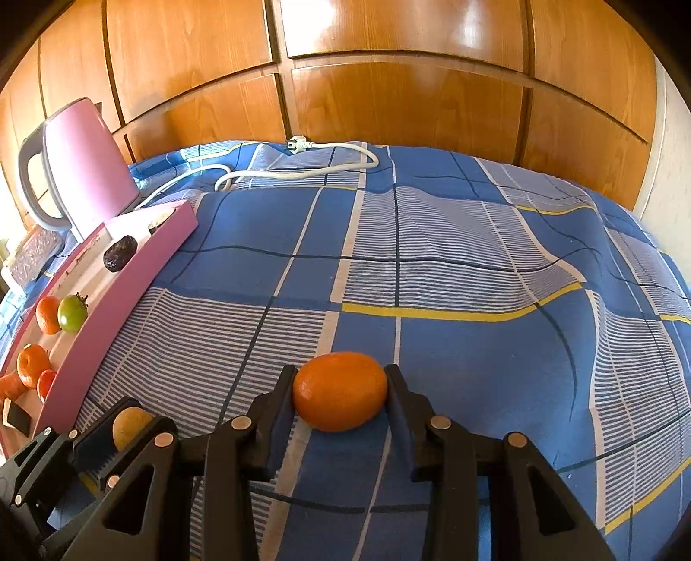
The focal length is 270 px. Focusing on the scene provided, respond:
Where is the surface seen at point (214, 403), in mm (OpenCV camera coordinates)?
(-64, 52, 118)

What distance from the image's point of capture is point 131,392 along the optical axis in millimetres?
119

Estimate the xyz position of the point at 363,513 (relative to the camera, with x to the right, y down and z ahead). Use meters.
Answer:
(0.009, 0.084, 0.080)

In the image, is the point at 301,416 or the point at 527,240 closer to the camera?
the point at 301,416

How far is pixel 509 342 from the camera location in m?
0.130

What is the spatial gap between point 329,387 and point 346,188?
0.220m

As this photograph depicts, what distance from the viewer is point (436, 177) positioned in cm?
27.1

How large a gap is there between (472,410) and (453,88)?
1.374 ft

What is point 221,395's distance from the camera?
12.2 cm

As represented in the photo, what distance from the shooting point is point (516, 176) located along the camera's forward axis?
0.284 metres

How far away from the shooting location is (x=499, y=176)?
0.280 metres

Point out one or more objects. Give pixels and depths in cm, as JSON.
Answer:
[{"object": "orange mandarin", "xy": [340, 391], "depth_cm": 9.5}]

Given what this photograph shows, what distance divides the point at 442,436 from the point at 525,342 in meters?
0.099

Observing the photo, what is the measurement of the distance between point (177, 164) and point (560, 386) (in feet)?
1.975

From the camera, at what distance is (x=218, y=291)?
0.176m

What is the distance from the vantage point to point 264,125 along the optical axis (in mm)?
360

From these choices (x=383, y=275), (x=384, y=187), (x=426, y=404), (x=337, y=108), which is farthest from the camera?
(x=337, y=108)

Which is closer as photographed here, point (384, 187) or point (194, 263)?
point (194, 263)
